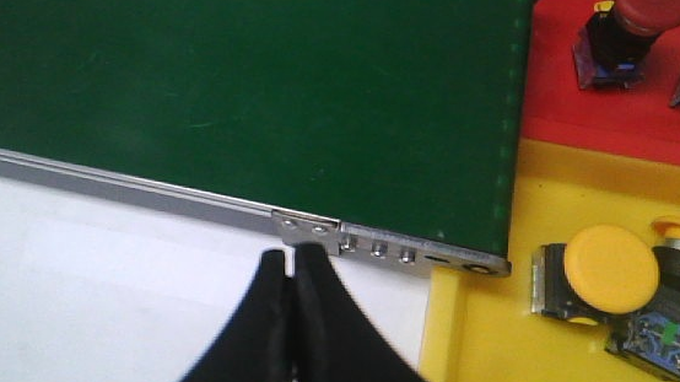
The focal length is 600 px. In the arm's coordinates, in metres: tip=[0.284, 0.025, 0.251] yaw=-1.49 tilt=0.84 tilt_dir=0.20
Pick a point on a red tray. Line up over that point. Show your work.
Red tray: pixel (550, 33)
Spot straight below the gripper: (351, 372)
Error right in the picture ≈ 0.139 m
Error up in the picture ≈ 0.201 m
Picture right, in the arm's axes = (cos(yaw), sin(yaw)) = (cos(-1.49), sin(-1.49)) = (0.081, -0.997)
Picture up, in the arm's axes = (-sin(yaw), cos(yaw)) = (0.997, 0.081)
Move = error right · picture right + error up · picture up = 0.139 · (0.081, -0.997) + 0.201 · (0.997, 0.081) = (0.212, -0.122) m
New position = tip + move = (0.284, 0.025) + (0.212, -0.122) = (0.496, -0.097) m
Length of the move = √(0.212² + (-0.122)²) = 0.245 m
Already lined up (within 0.02 m)? 0.245 ≥ 0.02, so no
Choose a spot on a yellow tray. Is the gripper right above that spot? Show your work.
Yellow tray: pixel (562, 205)
Spot straight below the gripper: (351, 372)
Error right in the picture ≈ 0.124 m
Error up in the picture ≈ 0.089 m
Picture right, in the arm's axes = (cos(yaw), sin(yaw)) = (cos(-1.49), sin(-1.49)) = (0.081, -0.997)
Picture up, in the arm's axes = (-sin(yaw), cos(yaw)) = (0.997, 0.081)
Move = error right · picture right + error up · picture up = 0.124 · (0.081, -0.997) + 0.089 · (0.997, 0.081) = (0.099, -0.116) m
New position = tip + move = (0.284, 0.025) + (0.099, -0.116) = (0.383, -0.091) m
Length of the move = √(0.099² + (-0.116)²) = 0.153 m
Lined up (within 0.02 m)? 0.153 ≥ 0.02, so no
